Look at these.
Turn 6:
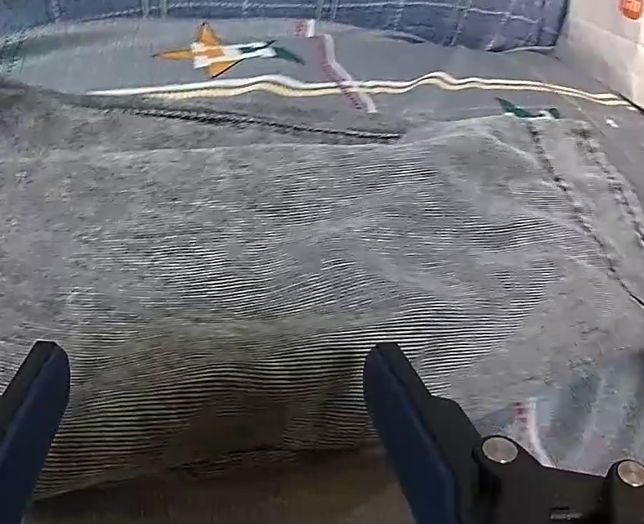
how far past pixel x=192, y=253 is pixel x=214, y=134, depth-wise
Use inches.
2.7 inches

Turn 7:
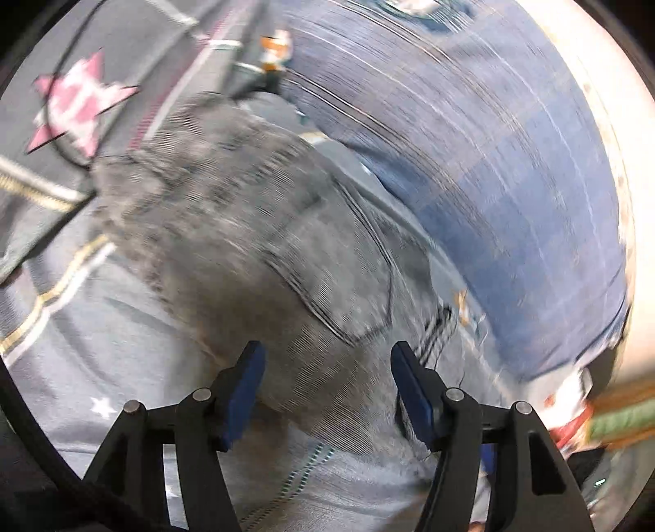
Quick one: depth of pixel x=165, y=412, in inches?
2.5 inches

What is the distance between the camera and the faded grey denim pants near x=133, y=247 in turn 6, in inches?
7.2 inches

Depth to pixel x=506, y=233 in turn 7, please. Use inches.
14.4 inches

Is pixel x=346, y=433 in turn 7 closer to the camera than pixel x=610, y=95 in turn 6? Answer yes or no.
yes

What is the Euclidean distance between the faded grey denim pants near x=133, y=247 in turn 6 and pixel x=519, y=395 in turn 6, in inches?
6.6 inches

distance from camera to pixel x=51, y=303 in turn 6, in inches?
6.2 inches

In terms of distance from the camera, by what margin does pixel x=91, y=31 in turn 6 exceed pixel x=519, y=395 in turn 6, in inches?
5.2 inches

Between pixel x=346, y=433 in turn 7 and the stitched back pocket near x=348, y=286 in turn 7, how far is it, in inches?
4.9 inches

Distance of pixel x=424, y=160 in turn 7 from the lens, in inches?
13.4 inches

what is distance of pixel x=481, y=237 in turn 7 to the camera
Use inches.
15.2 inches

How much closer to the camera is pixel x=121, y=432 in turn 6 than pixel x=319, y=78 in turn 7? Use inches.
6.2 inches

